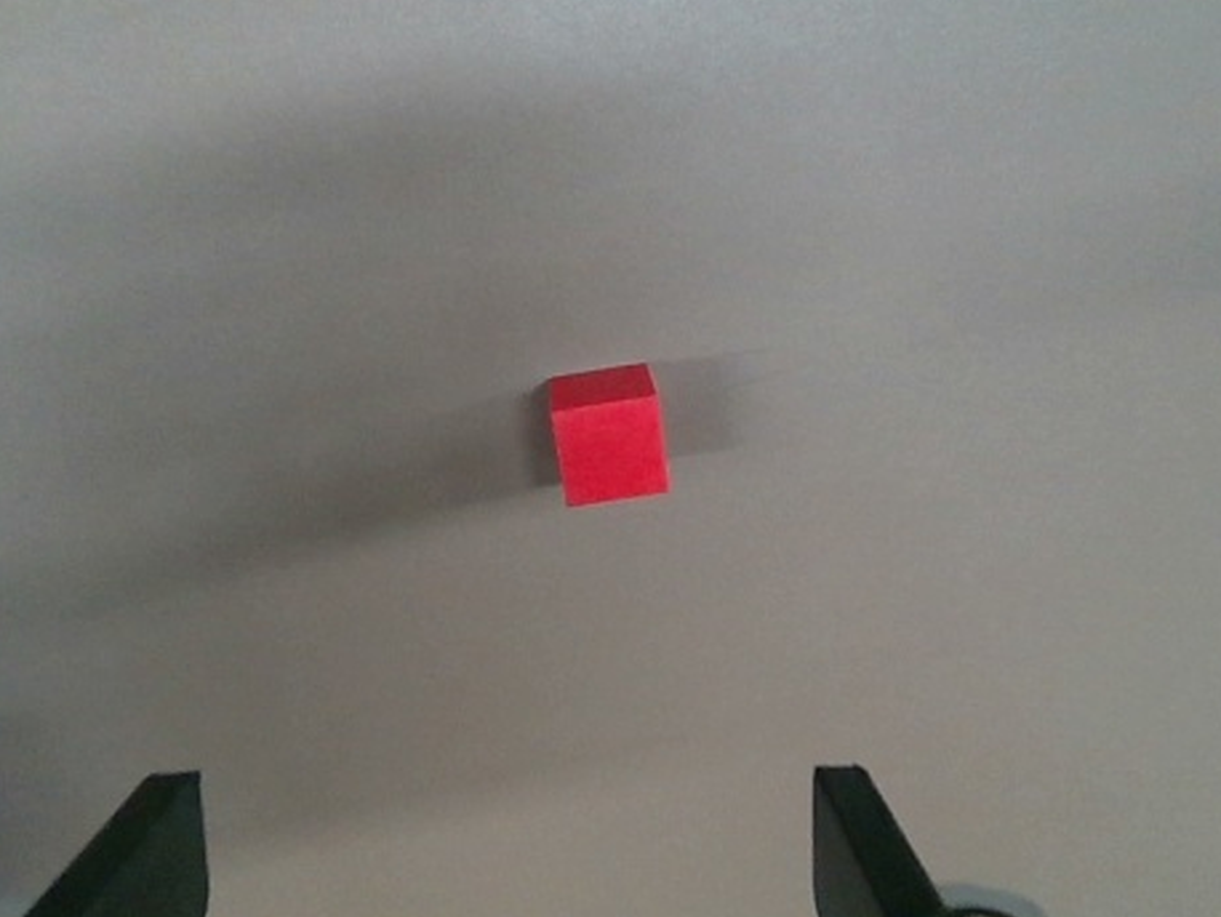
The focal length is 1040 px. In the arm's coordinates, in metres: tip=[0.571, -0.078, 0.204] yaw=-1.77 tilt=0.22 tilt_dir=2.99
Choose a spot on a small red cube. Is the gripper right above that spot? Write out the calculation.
Small red cube: pixel (606, 414)
Where the gripper would land: (533, 381)
Offset right in the picture ≈ 0.025 m
Offset up in the picture ≈ -0.001 m
Picture right, in the arm's axes = (cos(yaw), sin(yaw)) = (cos(-1.77), sin(-1.77)) = (-0.198, -0.980)
Picture up, in the arm's axes = (-sin(yaw), cos(yaw)) = (0.980, -0.198)
Move = offset right * picture right + offset up * picture up = 0.025 * (-0.198, -0.980) + (-0.001) * (0.980, -0.198) = (-0.006, -0.024) m
Goal = tip + move = (0.571, -0.078) + (-0.006, -0.024) = (0.565, -0.102) m
Length of the move = sqrt((-0.006)^2 + (-0.024)^2) = 0.025 m
Lined up (within 0.02 m)? 0.025 >= 0.02, so no
